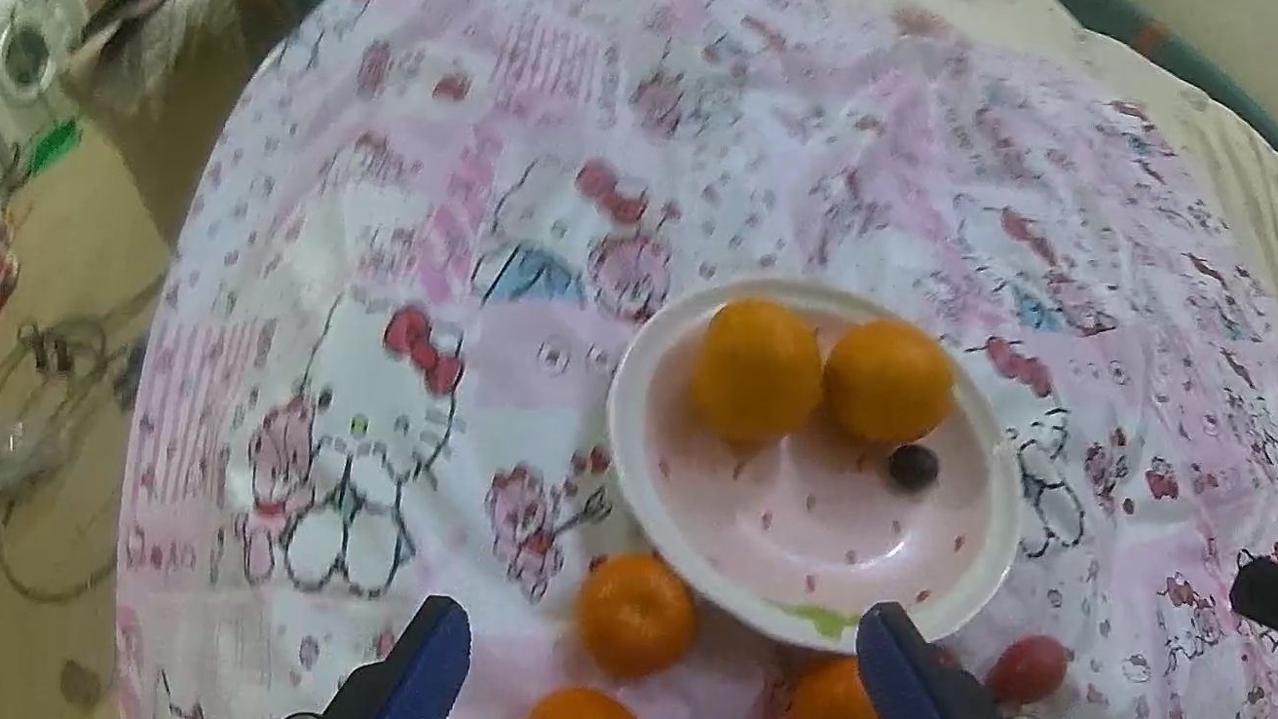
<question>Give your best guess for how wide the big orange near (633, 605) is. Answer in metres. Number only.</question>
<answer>0.042</answer>
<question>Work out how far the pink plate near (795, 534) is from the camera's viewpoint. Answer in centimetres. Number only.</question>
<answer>25.2</answer>
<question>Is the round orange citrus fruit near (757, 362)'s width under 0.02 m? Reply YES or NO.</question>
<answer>NO</answer>
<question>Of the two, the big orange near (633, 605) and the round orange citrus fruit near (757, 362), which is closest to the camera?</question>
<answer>big orange</answer>
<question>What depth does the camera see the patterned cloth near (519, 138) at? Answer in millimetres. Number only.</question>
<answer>355</answer>
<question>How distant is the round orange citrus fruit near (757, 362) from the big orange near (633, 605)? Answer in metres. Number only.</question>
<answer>0.107</answer>
